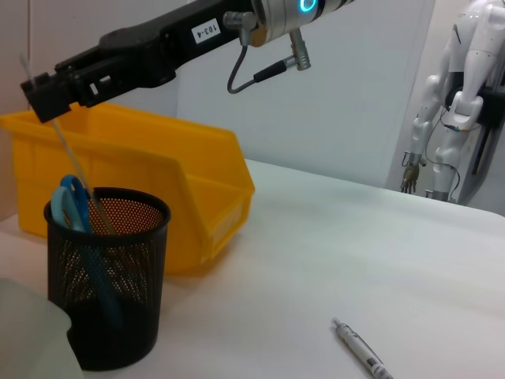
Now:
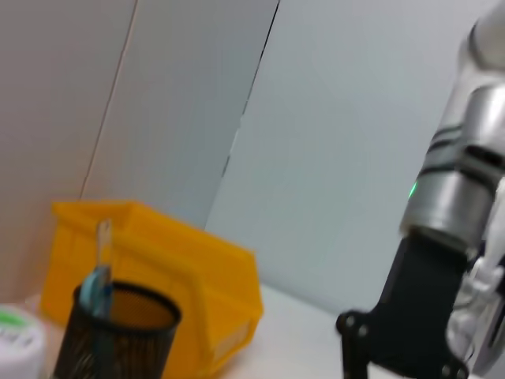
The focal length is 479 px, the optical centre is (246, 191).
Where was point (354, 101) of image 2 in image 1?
out of view
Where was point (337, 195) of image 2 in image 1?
[310, 50]
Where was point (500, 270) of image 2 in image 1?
[479, 100]
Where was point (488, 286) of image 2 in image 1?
[469, 117]
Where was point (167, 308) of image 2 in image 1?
[152, 206]
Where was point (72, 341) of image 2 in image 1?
[58, 261]
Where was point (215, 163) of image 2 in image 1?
hidden
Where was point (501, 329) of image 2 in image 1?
[483, 155]
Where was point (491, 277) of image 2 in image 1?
[471, 108]
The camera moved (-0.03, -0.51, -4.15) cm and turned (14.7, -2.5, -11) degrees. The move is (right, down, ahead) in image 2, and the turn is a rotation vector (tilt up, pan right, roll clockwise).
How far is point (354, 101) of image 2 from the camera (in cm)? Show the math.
Match in image 1: out of view, so can't triangulate
Depth by eye ≈ 85.5 cm
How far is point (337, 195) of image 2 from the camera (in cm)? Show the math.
Match in image 1: (310, 50)
Lens distortion: small
Corrected for the turn = (310, 50) rotated by (-14.7, 2.5, 11) degrees = (342, 192)
Shift in x = 342 - 337 = 5 px, too small to triangulate
Depth by eye ≈ 86.3 cm
